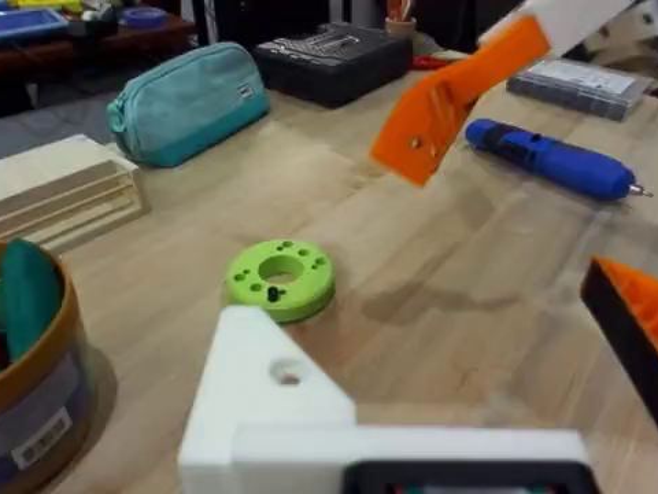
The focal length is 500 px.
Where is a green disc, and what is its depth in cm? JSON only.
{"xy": [280, 273], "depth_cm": 43.7}
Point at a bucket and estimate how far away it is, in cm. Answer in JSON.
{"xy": [3, 438], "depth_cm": 23.9}
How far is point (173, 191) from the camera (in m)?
0.544
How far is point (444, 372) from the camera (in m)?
0.360
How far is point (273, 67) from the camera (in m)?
0.757
